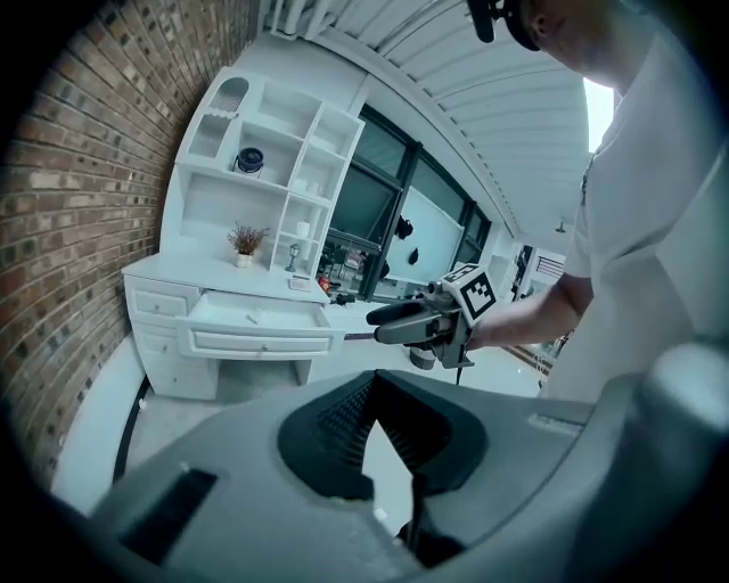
Less than 10 ft between the lens and the surface at 373,243? (Y/N)

Y.

Please tell me the depth of the surface at 449,202 as seen from the camera. Roughly is fine.

Close to 8 ft.

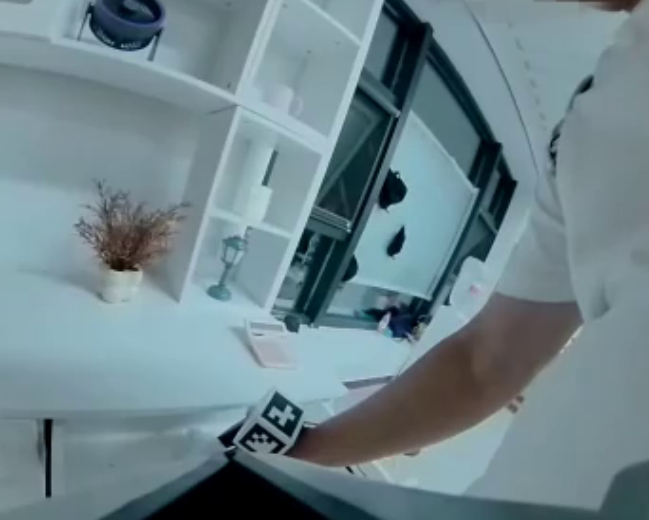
Less than 3.2 ft between the lens and the surface at 90,331? (Y/N)

Y.

Please tell me the depth of the surface at 222,329 as seen from the camera. Roughly is fine.

Close to 2 ft.

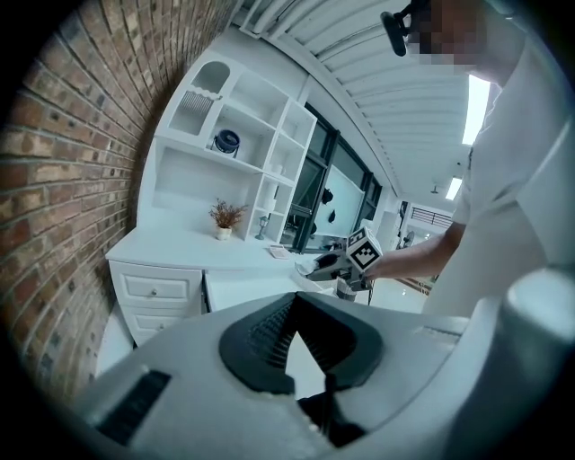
Less than 2 ft between the lens and the surface at 366,251? (Y/N)

Y.

Please tell me the depth of the surface at 346,216 as seen from the camera. Roughly is fine.

Close to 9 ft.

